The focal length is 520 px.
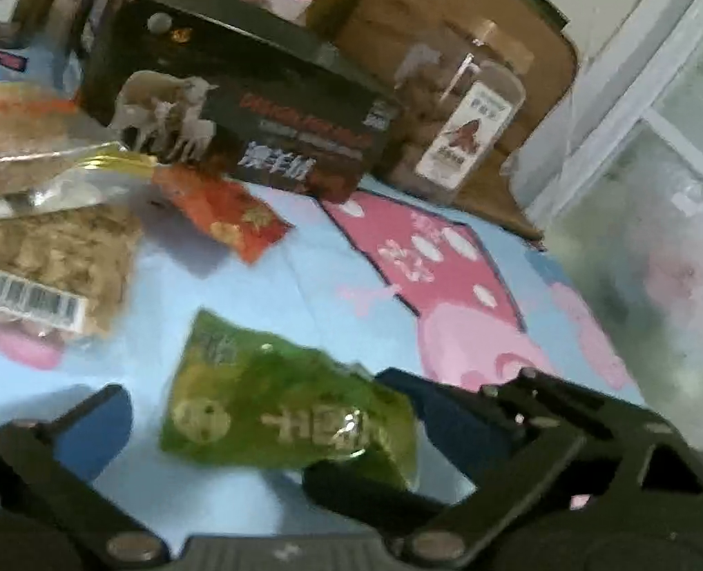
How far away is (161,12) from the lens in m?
0.19

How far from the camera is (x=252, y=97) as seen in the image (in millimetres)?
252

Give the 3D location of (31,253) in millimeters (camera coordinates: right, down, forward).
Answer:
(-104, -10, 144)

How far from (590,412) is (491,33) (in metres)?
0.32

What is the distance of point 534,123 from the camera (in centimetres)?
68.3

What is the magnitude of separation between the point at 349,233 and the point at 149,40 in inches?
6.74

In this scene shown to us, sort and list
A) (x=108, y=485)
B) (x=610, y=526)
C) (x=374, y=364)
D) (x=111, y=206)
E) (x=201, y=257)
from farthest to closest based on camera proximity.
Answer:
(x=374, y=364)
(x=201, y=257)
(x=111, y=206)
(x=108, y=485)
(x=610, y=526)

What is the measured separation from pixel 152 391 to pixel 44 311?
0.145ft

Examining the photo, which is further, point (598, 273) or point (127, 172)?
point (598, 273)

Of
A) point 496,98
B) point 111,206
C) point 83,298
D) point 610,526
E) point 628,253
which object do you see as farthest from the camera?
point 628,253

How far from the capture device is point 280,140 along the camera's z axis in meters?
0.28

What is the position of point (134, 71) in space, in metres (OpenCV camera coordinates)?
(-0.098, -0.100, 0.208)

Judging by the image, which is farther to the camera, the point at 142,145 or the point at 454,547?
the point at 142,145

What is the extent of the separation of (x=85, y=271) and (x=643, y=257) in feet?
2.17

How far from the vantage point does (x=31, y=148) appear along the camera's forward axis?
0.15 meters

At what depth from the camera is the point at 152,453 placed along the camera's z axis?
140 millimetres

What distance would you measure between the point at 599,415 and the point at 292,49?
22.9 cm

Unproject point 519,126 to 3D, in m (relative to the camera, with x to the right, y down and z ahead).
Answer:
(0.240, -0.220, 0.672)

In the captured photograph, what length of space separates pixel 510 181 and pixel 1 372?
2.387 feet

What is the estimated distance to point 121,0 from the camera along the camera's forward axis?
0.18 m

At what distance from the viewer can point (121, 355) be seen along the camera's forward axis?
0.517ft

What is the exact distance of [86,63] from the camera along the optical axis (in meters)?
0.20

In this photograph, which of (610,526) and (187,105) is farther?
(187,105)
